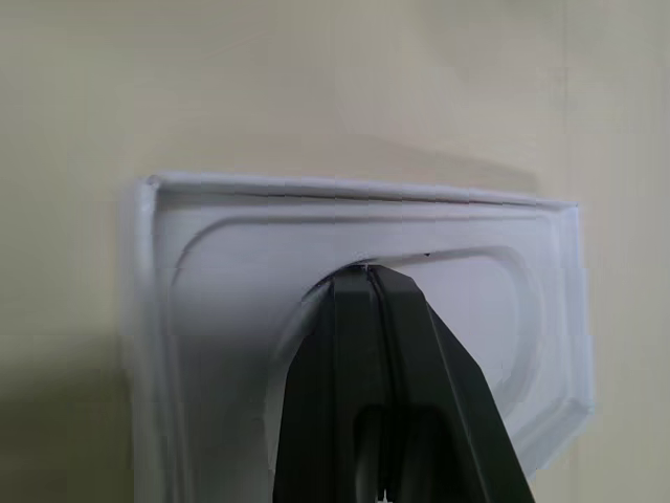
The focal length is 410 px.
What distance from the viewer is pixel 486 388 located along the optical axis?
0.064 metres

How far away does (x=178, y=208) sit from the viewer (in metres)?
0.071

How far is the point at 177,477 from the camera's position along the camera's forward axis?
0.239 ft

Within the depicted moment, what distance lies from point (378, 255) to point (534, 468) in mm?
97

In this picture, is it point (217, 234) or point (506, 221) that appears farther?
point (506, 221)

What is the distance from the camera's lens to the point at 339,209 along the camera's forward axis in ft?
0.299

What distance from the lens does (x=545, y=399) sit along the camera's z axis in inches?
5.80

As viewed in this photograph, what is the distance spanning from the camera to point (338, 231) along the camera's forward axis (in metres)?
0.091

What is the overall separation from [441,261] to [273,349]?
5.5 cm

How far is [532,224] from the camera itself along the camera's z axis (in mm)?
141

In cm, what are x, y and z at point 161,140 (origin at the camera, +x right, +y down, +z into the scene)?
(-3.0, -1.9, 7.2)

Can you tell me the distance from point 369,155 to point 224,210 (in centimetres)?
3.9

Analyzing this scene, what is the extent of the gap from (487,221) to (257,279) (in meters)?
0.079

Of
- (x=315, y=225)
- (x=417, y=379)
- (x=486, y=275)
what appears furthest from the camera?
(x=486, y=275)

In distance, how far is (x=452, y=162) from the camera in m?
0.117

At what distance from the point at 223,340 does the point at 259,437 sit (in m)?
0.022

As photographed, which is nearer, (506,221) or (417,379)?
(417,379)

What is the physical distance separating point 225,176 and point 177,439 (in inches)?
1.89

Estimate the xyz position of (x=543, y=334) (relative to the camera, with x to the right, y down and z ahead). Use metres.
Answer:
(0.075, 0.030, 0.144)

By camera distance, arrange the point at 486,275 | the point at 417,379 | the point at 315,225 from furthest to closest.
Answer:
the point at 486,275 → the point at 315,225 → the point at 417,379

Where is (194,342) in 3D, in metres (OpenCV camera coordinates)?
(-0.024, 0.016, 0.074)

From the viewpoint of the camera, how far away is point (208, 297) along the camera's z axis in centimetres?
7.5

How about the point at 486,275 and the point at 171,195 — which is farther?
the point at 486,275
